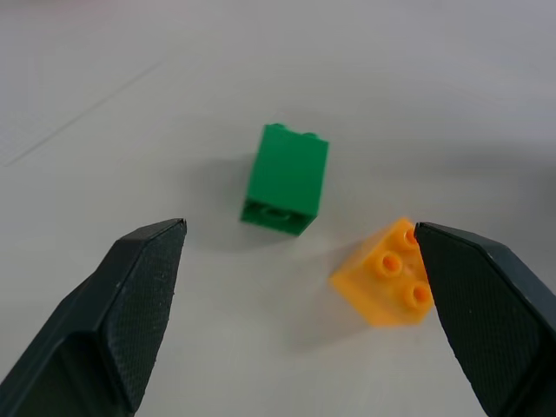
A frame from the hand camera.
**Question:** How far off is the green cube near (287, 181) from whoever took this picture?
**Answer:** The camera is 14.7 cm from the green cube near (287, 181).

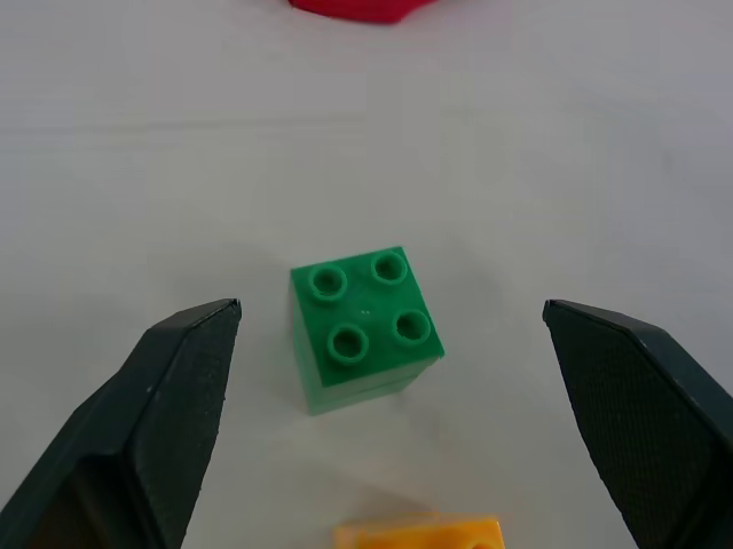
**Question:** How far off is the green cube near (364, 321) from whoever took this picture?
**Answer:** The camera is 11.0 cm from the green cube near (364, 321).

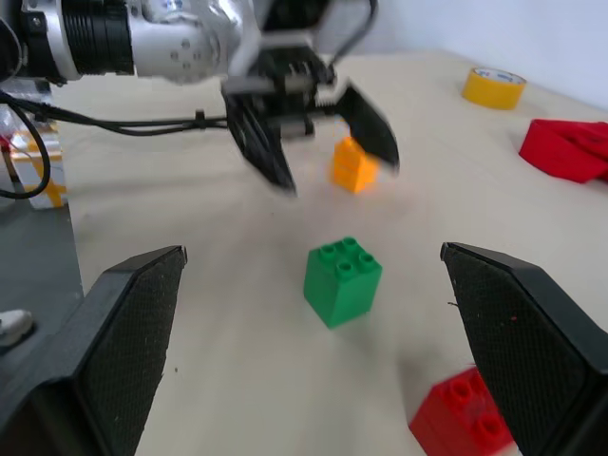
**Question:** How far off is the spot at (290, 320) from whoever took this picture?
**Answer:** The camera is 22.1 cm from the spot at (290, 320).

